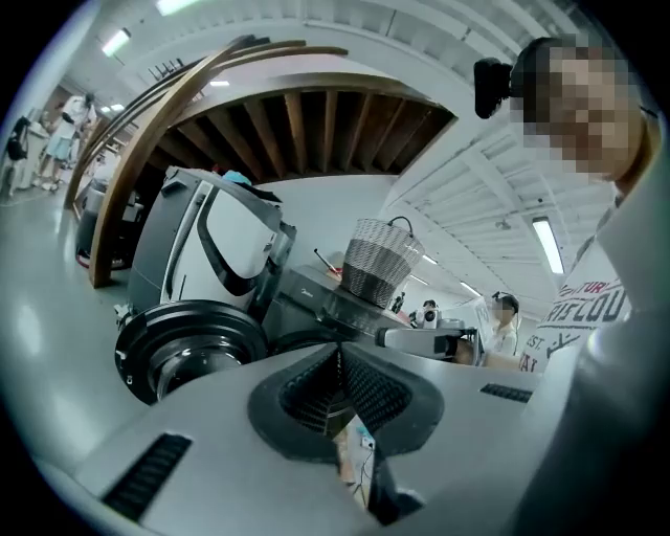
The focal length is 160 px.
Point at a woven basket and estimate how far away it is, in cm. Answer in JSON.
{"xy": [382, 253], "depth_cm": 76.6}
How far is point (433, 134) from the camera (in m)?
1.124
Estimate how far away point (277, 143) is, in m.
1.253
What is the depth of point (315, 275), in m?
0.729
